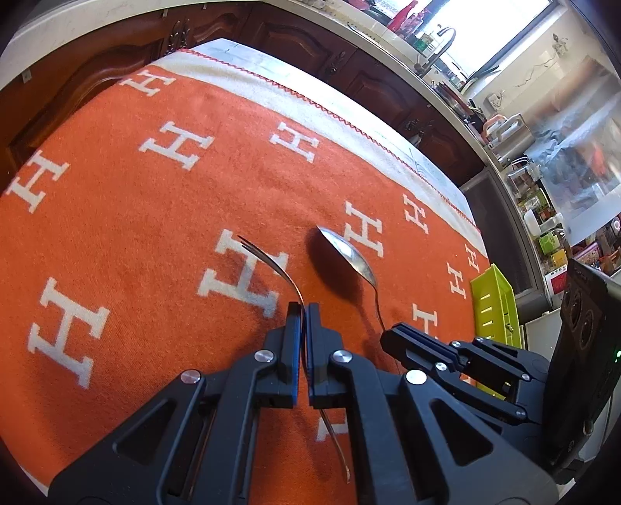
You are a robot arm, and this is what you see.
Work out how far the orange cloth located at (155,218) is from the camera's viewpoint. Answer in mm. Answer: It's roughly 122 millimetres from the lens.
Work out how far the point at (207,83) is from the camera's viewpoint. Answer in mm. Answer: It's roughly 204 millimetres from the lens.
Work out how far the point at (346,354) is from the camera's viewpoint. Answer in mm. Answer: It's roughly 80 millimetres from the lens.
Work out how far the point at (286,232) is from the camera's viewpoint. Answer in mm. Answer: It's roughly 167 millimetres from the lens.
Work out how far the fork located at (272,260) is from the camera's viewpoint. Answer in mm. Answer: It's roughly 147 millimetres from the lens.
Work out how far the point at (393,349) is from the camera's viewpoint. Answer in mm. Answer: It's roughly 142 millimetres from the lens.
